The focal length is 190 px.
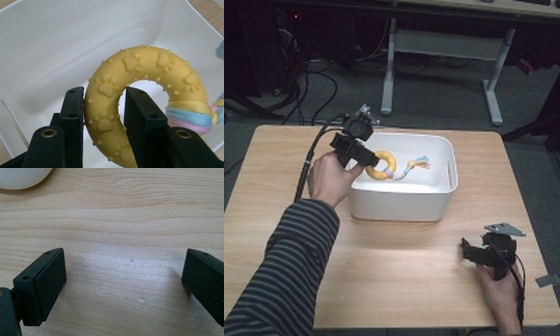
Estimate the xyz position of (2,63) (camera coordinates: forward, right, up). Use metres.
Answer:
(0.186, -0.114, 0.021)

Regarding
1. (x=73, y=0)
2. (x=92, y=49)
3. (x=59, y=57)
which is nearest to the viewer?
(x=73, y=0)

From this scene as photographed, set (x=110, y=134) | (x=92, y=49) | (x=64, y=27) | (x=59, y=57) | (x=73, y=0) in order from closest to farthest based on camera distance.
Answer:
(x=110, y=134) < (x=73, y=0) < (x=64, y=27) < (x=59, y=57) < (x=92, y=49)

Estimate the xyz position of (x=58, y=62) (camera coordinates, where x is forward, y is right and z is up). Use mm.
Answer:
(274, -78, 32)

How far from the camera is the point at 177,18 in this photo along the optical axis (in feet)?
0.967

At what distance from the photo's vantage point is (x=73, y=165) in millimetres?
77

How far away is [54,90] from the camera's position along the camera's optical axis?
274 mm

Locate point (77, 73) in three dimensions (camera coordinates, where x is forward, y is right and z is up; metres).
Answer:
(0.289, -0.053, 0.017)

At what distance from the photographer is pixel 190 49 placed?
306 millimetres

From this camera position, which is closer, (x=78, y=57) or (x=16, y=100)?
(x=16, y=100)

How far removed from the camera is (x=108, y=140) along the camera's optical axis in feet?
0.298

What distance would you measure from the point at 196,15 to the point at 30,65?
226 millimetres

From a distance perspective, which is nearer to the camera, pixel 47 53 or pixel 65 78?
pixel 47 53

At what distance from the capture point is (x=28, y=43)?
20.1 centimetres

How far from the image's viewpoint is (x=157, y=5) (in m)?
0.299

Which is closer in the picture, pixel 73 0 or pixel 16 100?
pixel 73 0

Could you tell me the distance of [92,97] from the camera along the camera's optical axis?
9.2 centimetres

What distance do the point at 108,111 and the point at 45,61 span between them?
188mm

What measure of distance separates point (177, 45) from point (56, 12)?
20.2cm

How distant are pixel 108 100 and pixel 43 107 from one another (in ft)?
0.663

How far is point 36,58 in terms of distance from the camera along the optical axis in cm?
23.2

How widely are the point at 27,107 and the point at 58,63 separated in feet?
0.252

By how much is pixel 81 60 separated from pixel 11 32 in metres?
0.134
